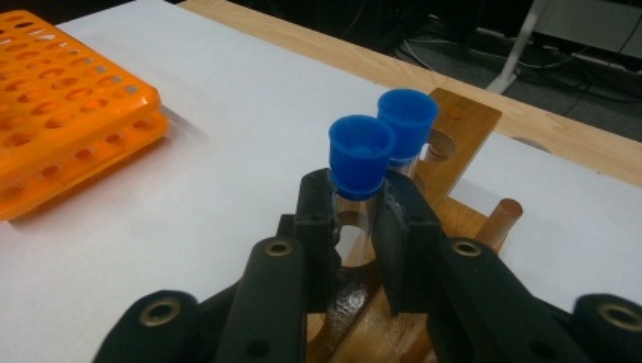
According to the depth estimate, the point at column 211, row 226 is 0.214 m from the camera.
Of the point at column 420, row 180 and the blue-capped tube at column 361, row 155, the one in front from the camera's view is the blue-capped tube at column 361, row 155.
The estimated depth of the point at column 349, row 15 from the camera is 1.408 m.
